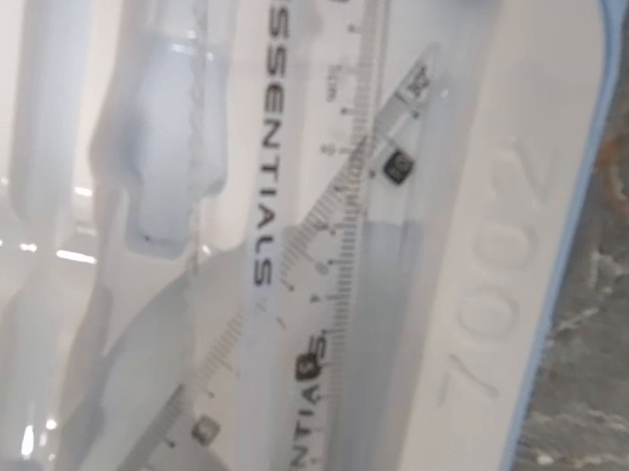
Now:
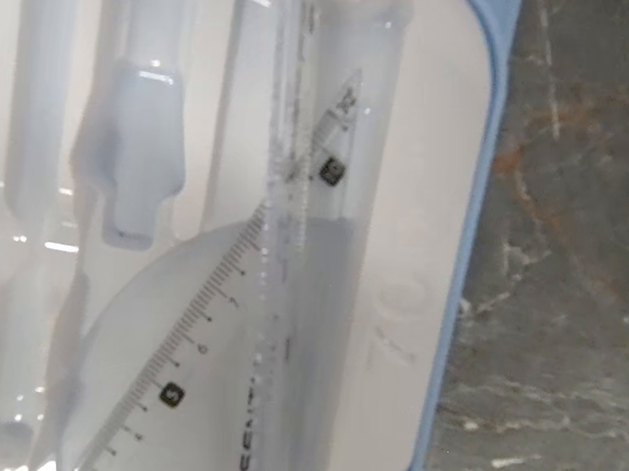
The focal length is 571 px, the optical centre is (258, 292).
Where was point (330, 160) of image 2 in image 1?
[396, 153]
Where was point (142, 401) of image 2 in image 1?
[169, 435]
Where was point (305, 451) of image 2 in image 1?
out of view
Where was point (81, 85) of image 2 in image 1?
[102, 60]
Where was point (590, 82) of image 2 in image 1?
out of view
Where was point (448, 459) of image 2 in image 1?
out of view
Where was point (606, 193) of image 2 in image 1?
out of view
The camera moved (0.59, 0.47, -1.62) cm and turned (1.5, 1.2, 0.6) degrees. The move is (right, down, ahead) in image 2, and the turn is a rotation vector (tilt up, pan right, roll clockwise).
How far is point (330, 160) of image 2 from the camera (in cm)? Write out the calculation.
In image 1: (396, 153)
Lens distortion: small, but non-square pixels can throw off triangulation
Estimated depth: about 9.4 cm
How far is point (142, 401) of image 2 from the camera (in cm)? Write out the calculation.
In image 1: (169, 435)
Lens distortion: small, but non-square pixels can throw off triangulation
Estimated depth: about 10.3 cm
